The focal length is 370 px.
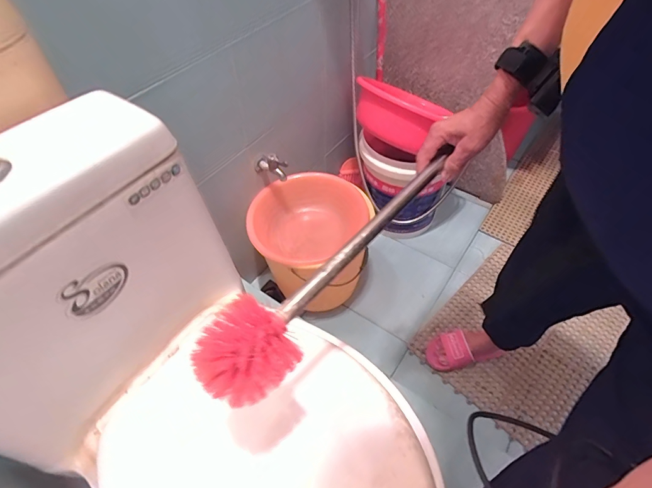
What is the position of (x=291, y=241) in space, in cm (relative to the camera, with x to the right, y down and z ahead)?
(-10.2, -0.6, 109.3)

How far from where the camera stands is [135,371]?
0.556 m

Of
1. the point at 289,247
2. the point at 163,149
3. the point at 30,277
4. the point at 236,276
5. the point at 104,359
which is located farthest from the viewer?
the point at 289,247

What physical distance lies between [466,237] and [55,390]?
4.111 ft

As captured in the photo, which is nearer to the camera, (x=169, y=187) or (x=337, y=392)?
(x=169, y=187)

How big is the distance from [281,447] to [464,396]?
758 millimetres

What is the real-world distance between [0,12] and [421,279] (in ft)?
3.714

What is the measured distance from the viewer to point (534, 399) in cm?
104.0

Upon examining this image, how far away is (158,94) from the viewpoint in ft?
2.325

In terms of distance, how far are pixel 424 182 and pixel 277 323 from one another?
0.259 m

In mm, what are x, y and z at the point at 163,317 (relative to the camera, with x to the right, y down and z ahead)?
(-243, 110, 561)

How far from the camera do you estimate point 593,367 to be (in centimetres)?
105.8

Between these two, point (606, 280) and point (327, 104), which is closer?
point (606, 280)

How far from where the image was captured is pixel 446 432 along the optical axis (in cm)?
99.2

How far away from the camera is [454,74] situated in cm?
120.4

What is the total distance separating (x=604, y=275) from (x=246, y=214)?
0.830 meters

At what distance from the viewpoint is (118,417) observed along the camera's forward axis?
509mm

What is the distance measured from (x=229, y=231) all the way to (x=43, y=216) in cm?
69.1

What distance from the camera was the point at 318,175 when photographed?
1.129 meters

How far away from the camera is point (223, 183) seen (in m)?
0.954

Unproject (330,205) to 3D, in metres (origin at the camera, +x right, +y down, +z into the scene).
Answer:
(0.014, -0.116, 1.121)

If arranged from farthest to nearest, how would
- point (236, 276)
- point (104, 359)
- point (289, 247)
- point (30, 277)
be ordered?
point (289, 247) → point (236, 276) → point (104, 359) → point (30, 277)
